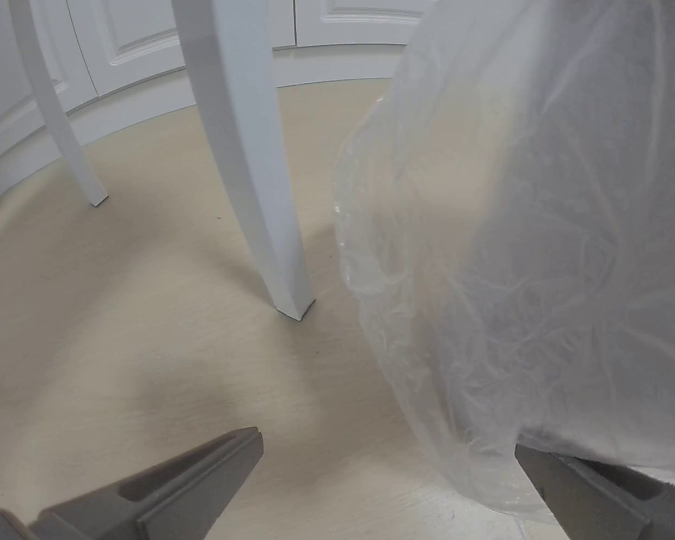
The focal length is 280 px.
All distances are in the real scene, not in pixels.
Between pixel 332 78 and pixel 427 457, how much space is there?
68.6 cm

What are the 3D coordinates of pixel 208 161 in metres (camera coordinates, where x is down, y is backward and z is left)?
(-0.151, -0.374, 0.182)

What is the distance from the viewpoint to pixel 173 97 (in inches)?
19.69

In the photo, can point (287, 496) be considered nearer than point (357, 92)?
Yes

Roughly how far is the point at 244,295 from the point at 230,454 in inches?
6.72

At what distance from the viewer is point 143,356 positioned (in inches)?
8.13

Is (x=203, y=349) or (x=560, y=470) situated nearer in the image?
(x=560, y=470)

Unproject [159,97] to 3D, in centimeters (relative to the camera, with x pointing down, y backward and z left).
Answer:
(-34.9, -49.0, 37.0)

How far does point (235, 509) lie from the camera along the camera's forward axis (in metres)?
0.144

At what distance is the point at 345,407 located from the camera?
18.3 cm

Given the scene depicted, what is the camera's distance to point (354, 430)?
0.174m

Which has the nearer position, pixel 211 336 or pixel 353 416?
pixel 353 416

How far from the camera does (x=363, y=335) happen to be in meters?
0.216

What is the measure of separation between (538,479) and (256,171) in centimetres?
16.2

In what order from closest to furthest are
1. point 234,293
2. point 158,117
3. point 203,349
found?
1. point 203,349
2. point 234,293
3. point 158,117

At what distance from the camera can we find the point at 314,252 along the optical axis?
273mm

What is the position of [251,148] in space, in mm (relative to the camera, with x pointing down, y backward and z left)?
(-52, -117, 38)

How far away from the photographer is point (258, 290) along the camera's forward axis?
0.240 metres

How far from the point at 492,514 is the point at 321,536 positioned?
4.55 inches

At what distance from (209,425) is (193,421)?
1.3 centimetres

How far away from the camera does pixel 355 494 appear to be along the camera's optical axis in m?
0.148

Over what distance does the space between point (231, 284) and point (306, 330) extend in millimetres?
81

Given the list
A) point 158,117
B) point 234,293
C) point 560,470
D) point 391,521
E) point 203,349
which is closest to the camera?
point 560,470
